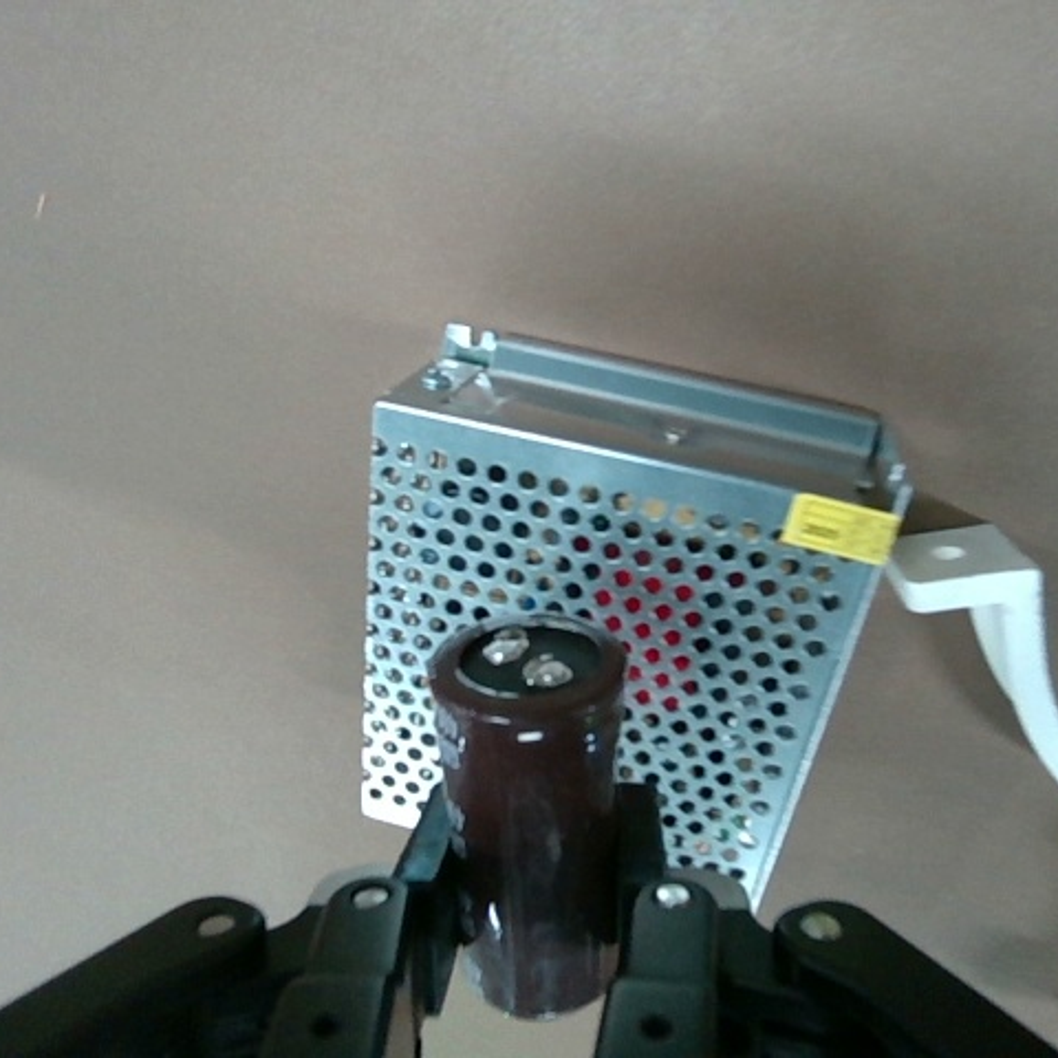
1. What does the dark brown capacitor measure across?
roughly 2.6 cm
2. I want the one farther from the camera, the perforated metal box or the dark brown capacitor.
the perforated metal box
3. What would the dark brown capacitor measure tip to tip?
roughly 6.4 cm
